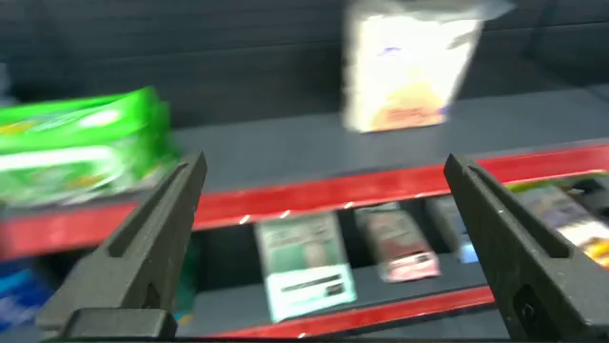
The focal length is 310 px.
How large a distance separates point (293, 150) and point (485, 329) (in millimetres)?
974

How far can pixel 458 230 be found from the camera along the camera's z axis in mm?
777

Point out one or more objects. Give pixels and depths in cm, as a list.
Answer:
- white tissue pack (409, 62): 37.8 cm
- green pack (82, 143): 29.9 cm

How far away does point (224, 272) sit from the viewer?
30.80 inches

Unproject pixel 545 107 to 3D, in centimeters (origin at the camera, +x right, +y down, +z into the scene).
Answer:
(37.4, -10.7, 48.1)

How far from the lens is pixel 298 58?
607 millimetres

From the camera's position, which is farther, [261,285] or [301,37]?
[261,285]

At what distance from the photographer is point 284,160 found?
16.08 inches

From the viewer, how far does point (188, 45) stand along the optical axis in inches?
22.05

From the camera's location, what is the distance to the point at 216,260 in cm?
80.3

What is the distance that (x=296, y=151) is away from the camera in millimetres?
422

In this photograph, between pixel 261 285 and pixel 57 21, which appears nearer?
pixel 57 21

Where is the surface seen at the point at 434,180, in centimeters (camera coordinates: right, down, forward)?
(16.6, 0.6, 40.0)

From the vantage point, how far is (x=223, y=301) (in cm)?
73.2

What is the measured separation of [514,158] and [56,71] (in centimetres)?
75.1

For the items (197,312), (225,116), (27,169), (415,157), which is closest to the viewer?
(27,169)

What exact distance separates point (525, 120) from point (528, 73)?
0.180 metres

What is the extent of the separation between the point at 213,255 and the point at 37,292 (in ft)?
1.188
